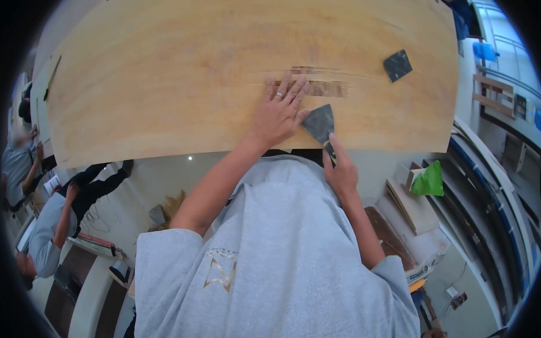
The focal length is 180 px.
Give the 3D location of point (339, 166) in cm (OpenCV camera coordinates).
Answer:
(16.8, -0.6, 42.2)

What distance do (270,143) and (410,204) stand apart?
1525 mm

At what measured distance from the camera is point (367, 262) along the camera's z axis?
37.5 cm

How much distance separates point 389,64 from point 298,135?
34.5 cm

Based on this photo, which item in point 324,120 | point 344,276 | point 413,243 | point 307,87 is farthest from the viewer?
point 413,243

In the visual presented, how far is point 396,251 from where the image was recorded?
1034 millimetres

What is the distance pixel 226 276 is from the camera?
19.5 cm

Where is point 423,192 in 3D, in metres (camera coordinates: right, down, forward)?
(1.338, 0.194, 1.153)

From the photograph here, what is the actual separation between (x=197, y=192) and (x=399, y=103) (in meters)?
0.590

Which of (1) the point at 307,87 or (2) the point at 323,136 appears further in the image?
(2) the point at 323,136

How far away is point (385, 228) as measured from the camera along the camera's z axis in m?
1.307

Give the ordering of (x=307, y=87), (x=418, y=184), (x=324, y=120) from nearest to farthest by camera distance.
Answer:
(x=307, y=87) → (x=324, y=120) → (x=418, y=184)

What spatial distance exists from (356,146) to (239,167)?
0.344 meters

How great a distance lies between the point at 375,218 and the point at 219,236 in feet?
5.545

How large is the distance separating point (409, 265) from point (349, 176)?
119.0 cm

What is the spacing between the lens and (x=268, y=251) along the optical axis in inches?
9.55

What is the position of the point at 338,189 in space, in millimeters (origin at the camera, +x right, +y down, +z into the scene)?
(172, 52, 438)

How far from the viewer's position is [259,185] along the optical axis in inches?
15.81

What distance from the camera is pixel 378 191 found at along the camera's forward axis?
1.551 m

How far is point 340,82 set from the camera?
0.407 metres

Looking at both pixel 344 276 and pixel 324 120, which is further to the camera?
pixel 324 120

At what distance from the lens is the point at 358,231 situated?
401 millimetres

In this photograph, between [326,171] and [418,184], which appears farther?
[418,184]
